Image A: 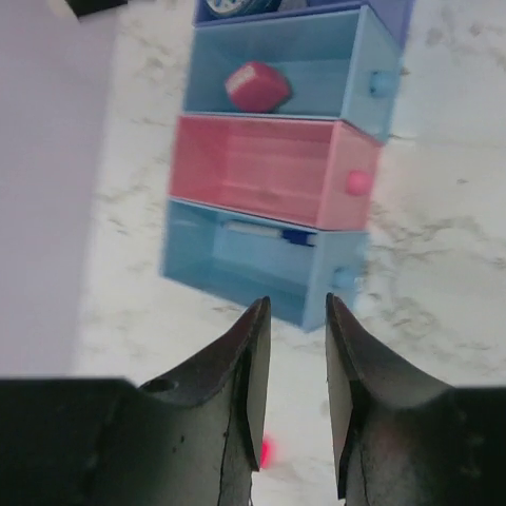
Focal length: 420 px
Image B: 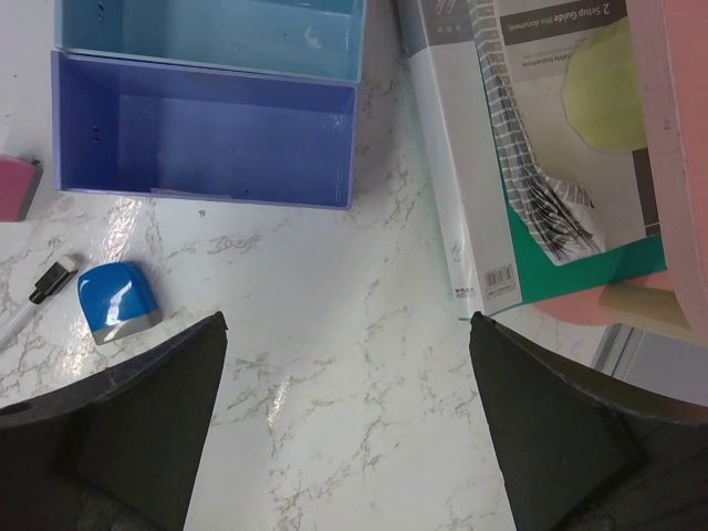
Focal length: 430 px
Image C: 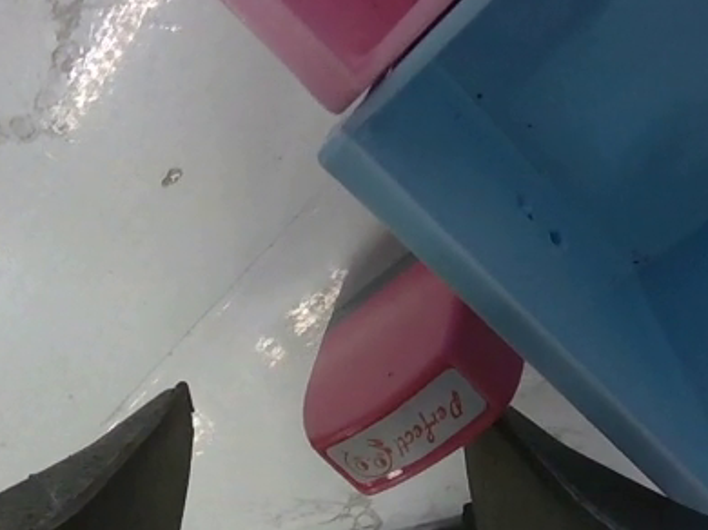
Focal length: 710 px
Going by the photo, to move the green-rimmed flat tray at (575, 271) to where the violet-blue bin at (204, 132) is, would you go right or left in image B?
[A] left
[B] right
[A]
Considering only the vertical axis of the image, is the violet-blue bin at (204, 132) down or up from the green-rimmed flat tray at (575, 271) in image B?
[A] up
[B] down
[A]
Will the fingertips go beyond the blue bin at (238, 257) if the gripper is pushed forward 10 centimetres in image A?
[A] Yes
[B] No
[B]
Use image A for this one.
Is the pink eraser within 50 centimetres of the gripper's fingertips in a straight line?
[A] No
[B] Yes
[B]
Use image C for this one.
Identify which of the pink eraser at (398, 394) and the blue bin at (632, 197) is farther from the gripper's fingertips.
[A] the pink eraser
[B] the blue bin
[B]
